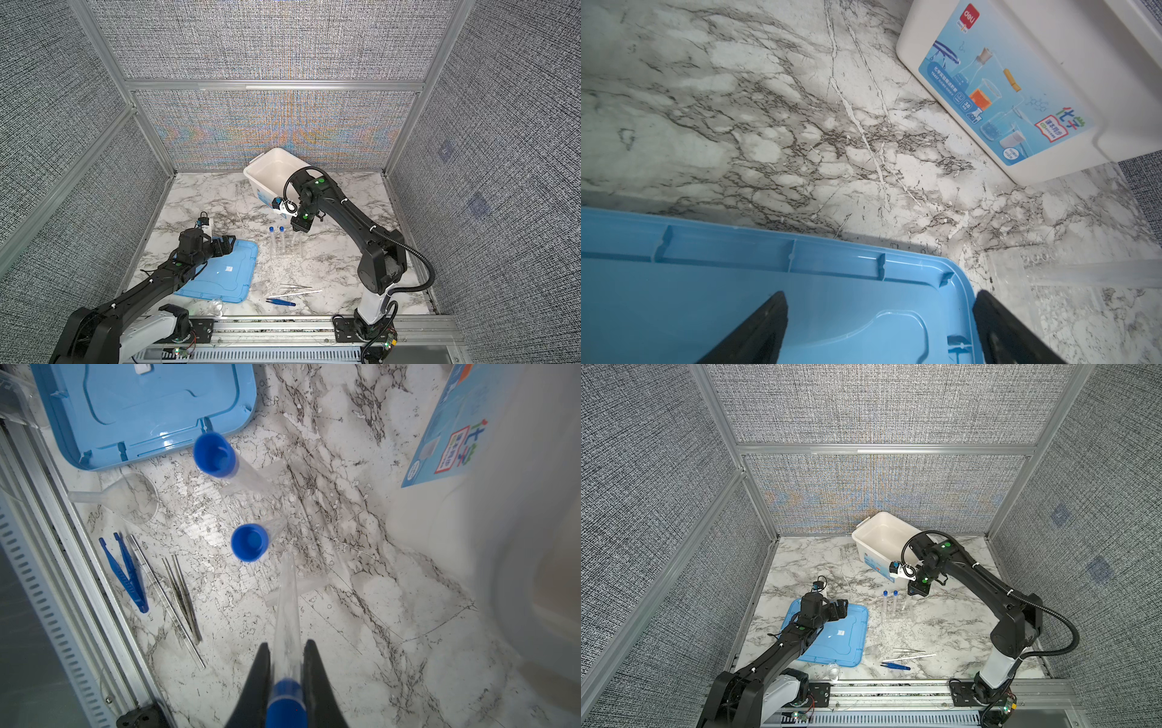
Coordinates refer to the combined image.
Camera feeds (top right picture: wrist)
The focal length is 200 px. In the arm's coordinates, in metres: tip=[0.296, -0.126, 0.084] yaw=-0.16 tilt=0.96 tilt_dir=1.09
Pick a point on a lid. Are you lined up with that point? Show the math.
Lid: at (707, 284)
Where the gripper would land, going straight down: (838, 297)
Error right in the image ≈ -0.084 m
Error up in the image ≈ 0.009 m
Image right, in the arm's axes = (cos(yaw), sin(yaw)) = (cos(-0.16), sin(-0.16)) = (0.987, -0.159)
Image up, in the arm's axes = (-sin(yaw), cos(yaw)) = (0.159, 0.987)
Move = error right * image right + error up * image up = -0.084 * (0.987, -0.159) + 0.009 * (0.159, 0.987) = (-0.081, 0.022) m
New position = tip + move = (0.296, -0.126) + (-0.081, 0.022) = (0.215, -0.104) m
Length of the move = sqrt((-0.081)^2 + 0.022^2) = 0.084 m
Lined up (within 0.02 m)? 0.084 >= 0.02, so no
